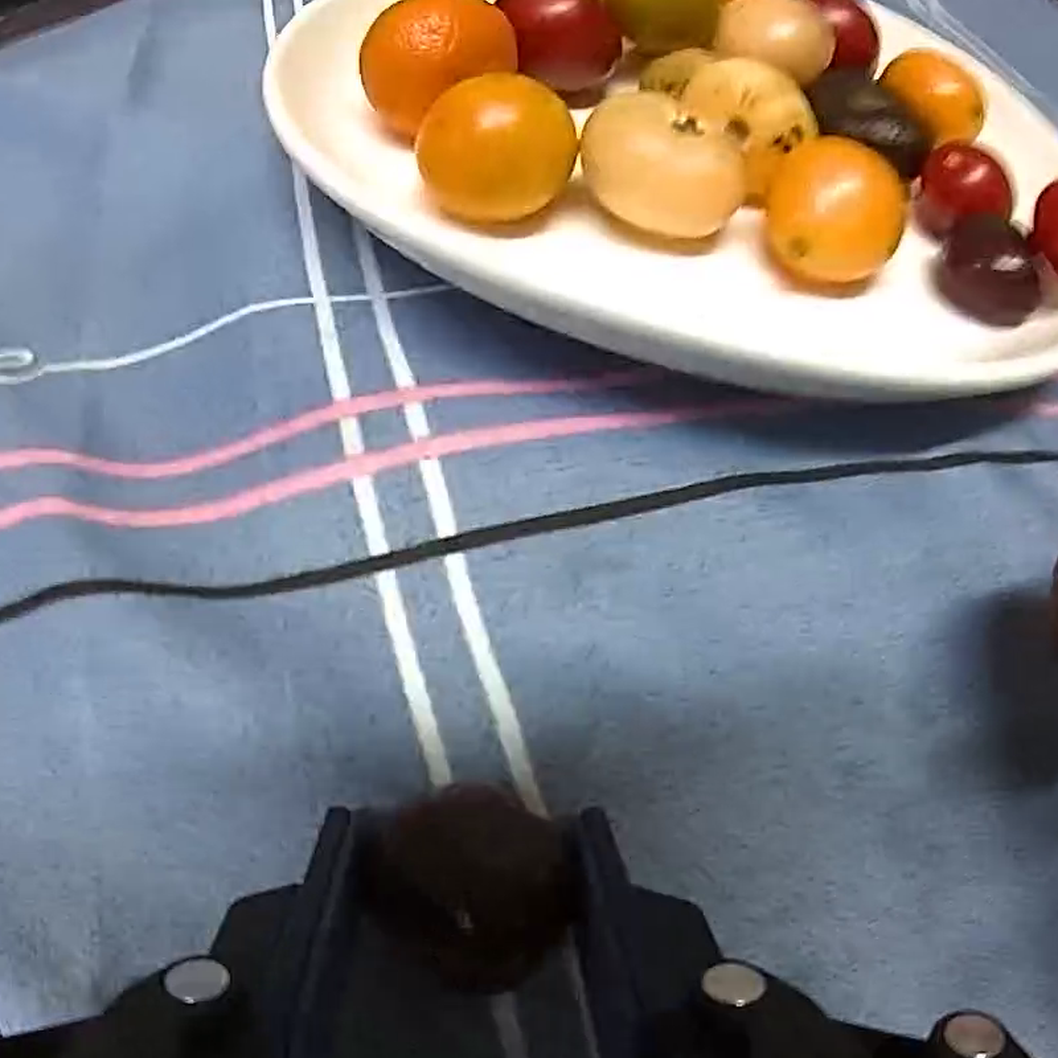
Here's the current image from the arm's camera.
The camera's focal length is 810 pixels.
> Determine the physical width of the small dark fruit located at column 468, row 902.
Side to side, the width of the small dark fruit located at column 468, row 902 is about 3.0 cm.
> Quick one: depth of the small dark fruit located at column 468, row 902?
The small dark fruit located at column 468, row 902 has a depth from the camera of 10.5 cm.
